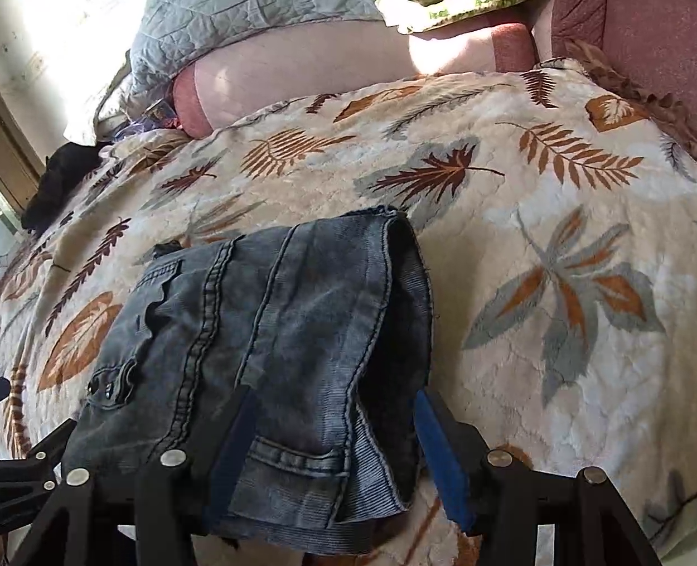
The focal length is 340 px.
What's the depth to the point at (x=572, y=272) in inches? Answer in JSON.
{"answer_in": 8.0}
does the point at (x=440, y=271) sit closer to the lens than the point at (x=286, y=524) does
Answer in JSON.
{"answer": false}
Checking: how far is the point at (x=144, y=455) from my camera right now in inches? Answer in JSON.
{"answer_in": 5.5}
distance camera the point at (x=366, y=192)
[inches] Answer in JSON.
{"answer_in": 13.0}
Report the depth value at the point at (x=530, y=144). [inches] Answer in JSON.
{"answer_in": 12.7}
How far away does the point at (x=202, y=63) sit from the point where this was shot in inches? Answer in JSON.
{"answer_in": 23.6}
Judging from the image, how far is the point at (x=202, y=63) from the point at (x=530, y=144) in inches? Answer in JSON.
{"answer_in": 26.8}
